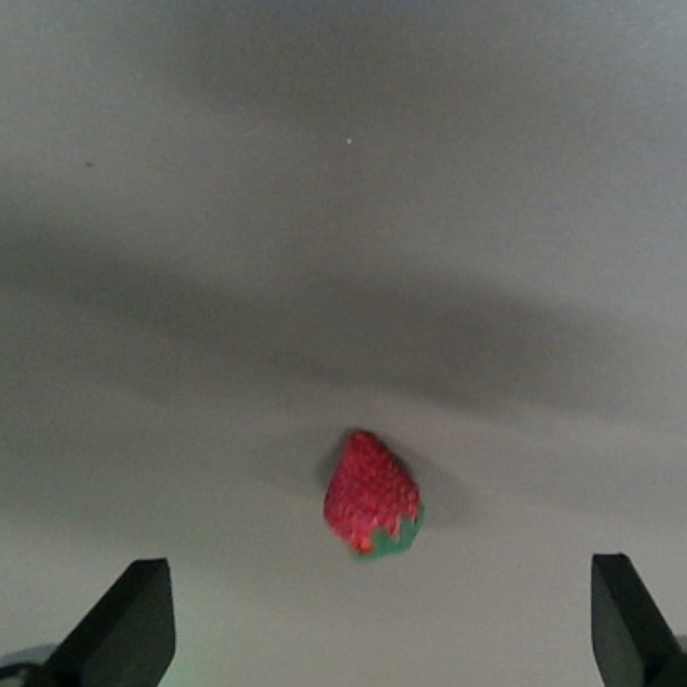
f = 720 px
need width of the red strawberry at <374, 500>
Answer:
3cm.
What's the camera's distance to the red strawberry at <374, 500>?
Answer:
22cm.
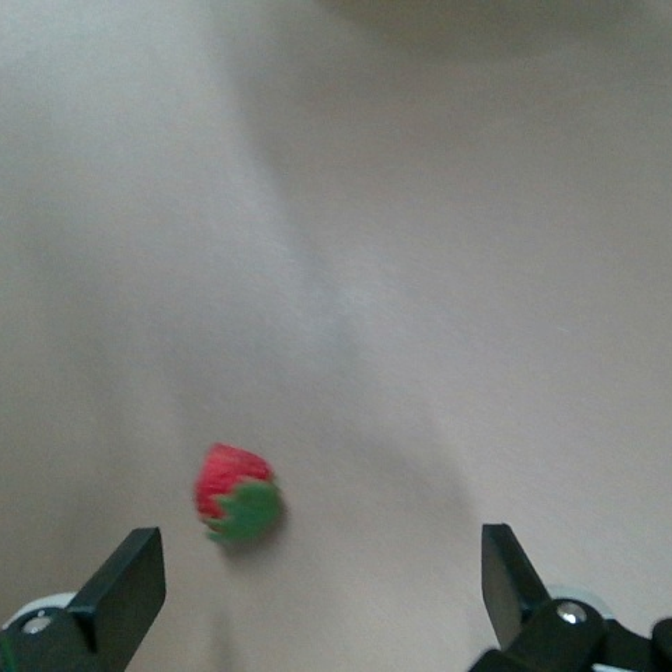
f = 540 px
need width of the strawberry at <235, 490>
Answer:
3cm.
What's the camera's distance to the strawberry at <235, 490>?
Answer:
20cm.
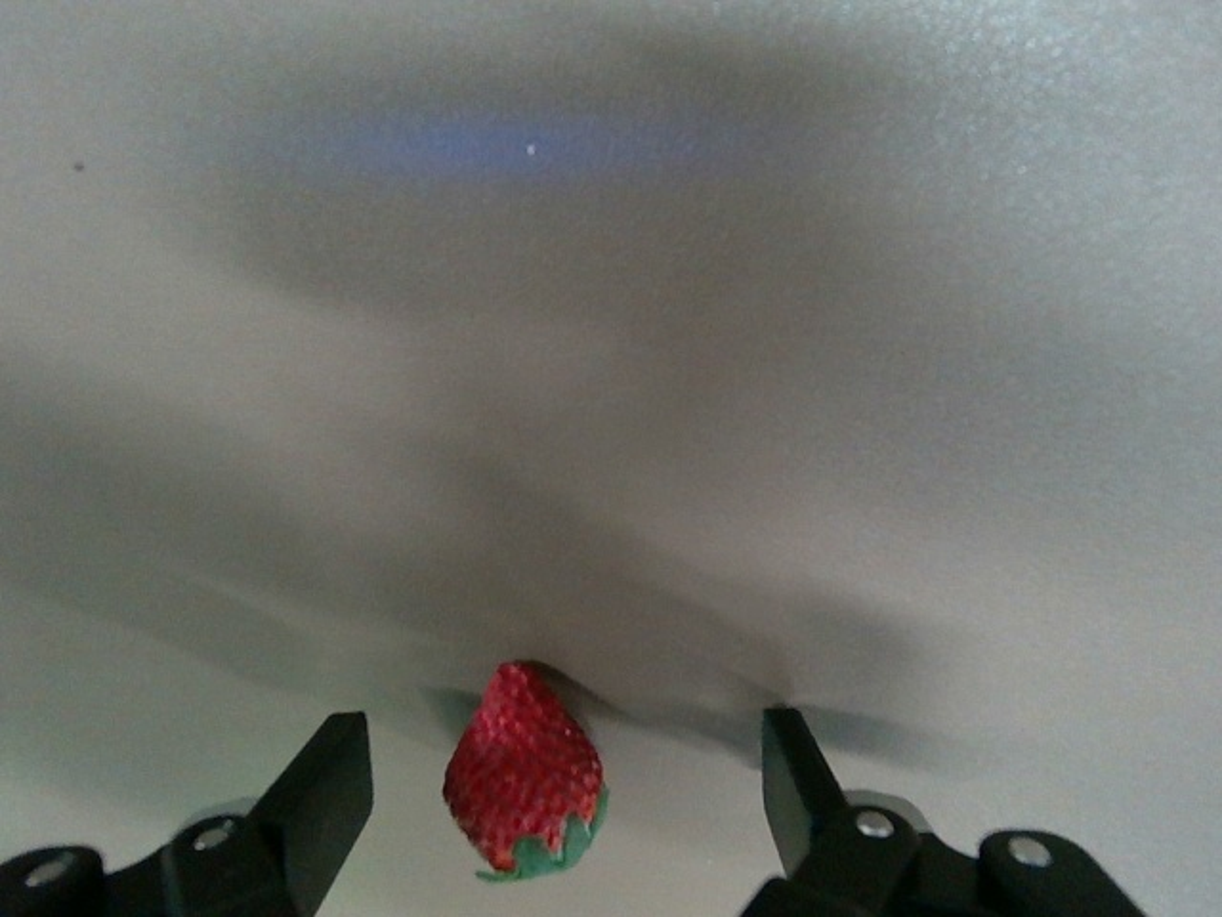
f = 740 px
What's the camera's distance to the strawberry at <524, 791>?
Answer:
14cm.
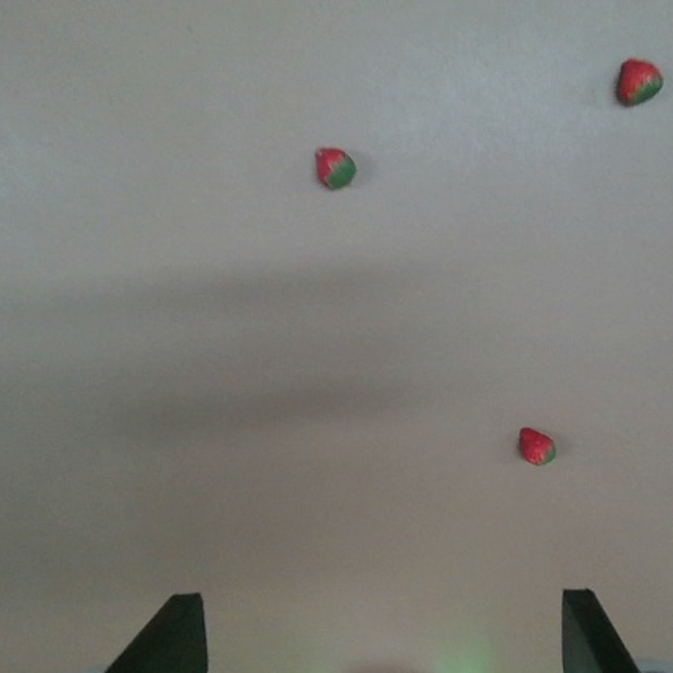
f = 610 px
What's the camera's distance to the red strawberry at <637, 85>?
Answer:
48cm.
